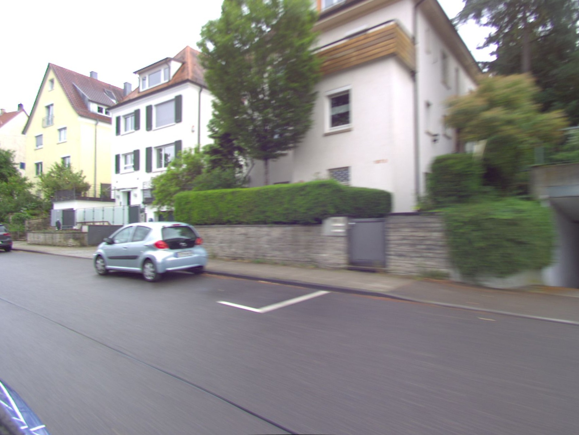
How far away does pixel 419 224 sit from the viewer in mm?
8163

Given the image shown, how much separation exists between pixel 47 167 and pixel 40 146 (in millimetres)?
2749

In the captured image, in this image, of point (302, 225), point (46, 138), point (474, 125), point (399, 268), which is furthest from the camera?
point (46, 138)

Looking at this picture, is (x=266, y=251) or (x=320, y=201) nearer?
(x=320, y=201)

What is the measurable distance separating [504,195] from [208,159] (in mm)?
10884

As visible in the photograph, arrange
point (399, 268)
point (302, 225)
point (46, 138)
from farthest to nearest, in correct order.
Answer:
point (46, 138), point (302, 225), point (399, 268)

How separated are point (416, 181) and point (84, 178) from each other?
28.3 metres

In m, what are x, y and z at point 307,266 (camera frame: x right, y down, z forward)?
(0.52, 1.35, 10.19)

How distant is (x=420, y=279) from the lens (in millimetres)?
7921

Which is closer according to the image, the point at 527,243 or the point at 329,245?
the point at 527,243

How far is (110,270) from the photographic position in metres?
9.79

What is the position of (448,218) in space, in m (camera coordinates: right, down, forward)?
(3.40, 0.01, 7.69)

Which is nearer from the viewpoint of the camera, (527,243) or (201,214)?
(527,243)

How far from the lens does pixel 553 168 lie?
9.29m

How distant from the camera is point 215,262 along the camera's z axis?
12063mm

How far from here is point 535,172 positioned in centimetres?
930

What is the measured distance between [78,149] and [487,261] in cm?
3601

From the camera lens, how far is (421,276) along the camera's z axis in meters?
8.05

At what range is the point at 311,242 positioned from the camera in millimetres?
10185

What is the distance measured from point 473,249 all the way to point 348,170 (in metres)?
6.62

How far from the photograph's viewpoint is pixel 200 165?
1712cm

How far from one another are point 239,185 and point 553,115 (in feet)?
31.9

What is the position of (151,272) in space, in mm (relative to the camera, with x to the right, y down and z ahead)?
(-3343, 1286, 8778)
